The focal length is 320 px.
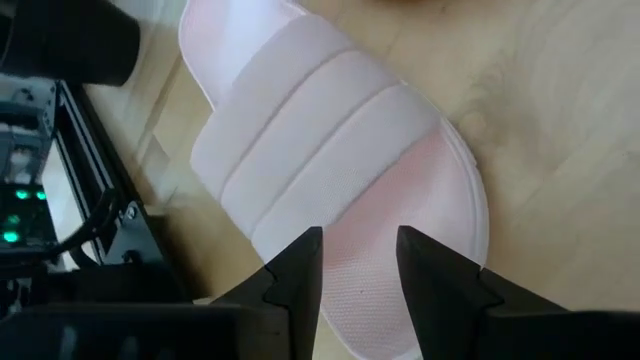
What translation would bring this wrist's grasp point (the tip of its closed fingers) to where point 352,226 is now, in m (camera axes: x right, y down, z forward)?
(0.002, -0.001, 0.022)

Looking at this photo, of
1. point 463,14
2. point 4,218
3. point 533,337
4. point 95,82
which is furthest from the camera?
point 4,218

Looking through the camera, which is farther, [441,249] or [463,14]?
[463,14]

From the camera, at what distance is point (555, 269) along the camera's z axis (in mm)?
113

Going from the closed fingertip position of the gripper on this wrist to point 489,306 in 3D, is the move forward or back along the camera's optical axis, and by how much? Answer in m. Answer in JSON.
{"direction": "back", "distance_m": 0.053}

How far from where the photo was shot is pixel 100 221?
25.2cm

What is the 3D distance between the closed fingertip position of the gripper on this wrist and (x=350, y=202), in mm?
21

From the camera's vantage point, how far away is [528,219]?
119mm

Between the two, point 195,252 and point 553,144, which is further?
point 195,252

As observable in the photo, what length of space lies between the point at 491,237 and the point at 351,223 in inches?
2.15

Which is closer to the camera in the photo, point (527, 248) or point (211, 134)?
point (527, 248)

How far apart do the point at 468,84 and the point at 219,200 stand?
12.6 centimetres

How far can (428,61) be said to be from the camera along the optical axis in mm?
146

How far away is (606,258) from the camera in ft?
0.347

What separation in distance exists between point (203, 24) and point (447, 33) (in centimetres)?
14.2

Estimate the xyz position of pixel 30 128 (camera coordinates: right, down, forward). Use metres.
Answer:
(-2.528, -0.472, 2.768)

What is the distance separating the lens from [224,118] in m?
0.157

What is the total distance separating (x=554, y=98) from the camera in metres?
0.118

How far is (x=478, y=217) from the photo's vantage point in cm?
12.0

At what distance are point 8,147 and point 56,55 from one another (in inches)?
126.24

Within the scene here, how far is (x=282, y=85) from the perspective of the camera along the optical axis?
143 millimetres

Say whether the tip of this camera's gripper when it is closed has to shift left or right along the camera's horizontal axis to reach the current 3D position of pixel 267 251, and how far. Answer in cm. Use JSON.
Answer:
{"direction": "left", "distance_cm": 3.5}

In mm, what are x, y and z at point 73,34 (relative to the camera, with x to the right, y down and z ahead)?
(-225, -134, 288)

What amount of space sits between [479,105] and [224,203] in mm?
123

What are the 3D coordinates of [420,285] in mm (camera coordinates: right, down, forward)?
(24, 25, 79)

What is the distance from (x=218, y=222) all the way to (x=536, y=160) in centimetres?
18.3

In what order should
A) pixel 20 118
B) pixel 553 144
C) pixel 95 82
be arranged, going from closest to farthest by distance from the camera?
pixel 553 144 < pixel 95 82 < pixel 20 118
